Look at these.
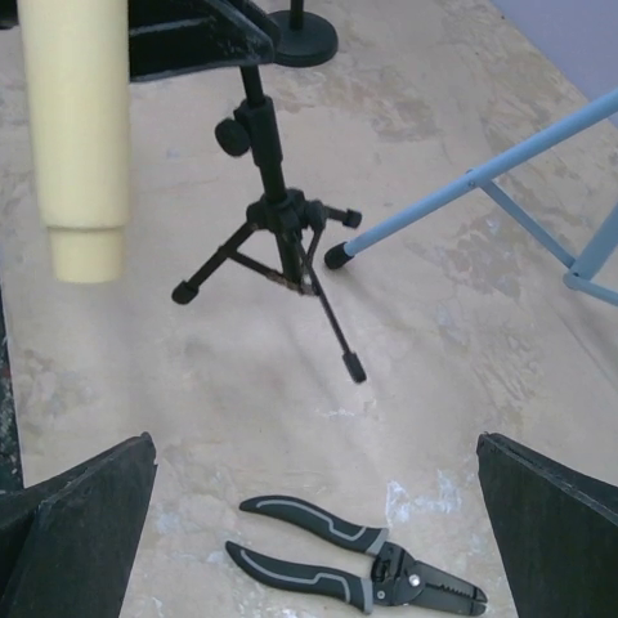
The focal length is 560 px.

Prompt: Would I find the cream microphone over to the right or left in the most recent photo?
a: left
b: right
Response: a

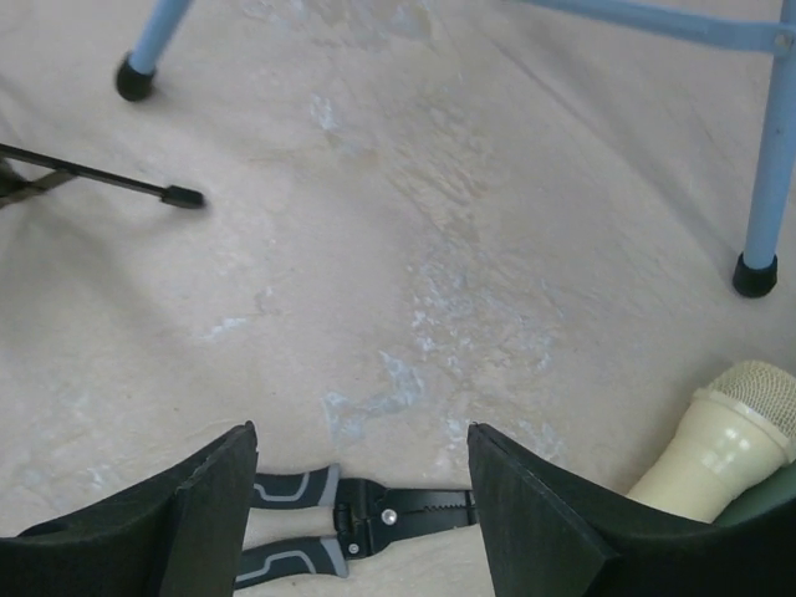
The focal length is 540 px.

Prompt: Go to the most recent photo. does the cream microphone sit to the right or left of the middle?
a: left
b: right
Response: b

